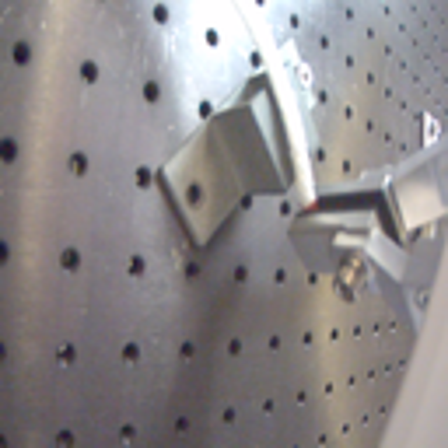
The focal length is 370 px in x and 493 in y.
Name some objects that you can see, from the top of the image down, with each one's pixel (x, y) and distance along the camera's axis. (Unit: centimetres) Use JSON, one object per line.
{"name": "grey metal bracket", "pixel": [432, 127], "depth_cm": 28.1}
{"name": "grey metal bracket", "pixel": [239, 152], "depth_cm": 14.5}

